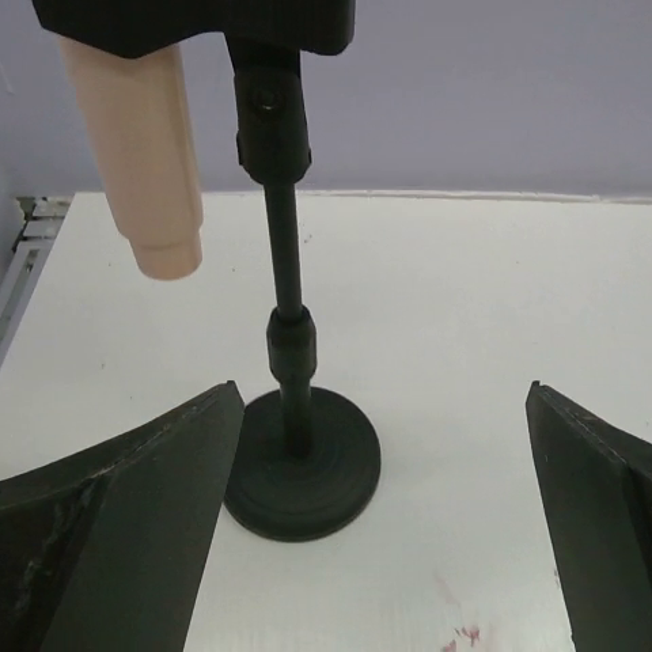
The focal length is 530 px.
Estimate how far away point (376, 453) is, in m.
0.369
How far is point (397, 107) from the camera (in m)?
0.518
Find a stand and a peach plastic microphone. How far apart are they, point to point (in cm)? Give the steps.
Stand: pixel (307, 465), depth ≈ 34.9 cm
Peach plastic microphone: pixel (132, 101), depth ≈ 15.8 cm
Difference across the image ≈ 15.8 cm
Depth difference = 34.9 - 15.8 = 19.1 cm
Distance = √(difference across the image² + depth difference²) = √(15.8² + 19.1²) = 24.8 cm
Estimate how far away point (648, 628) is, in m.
0.078
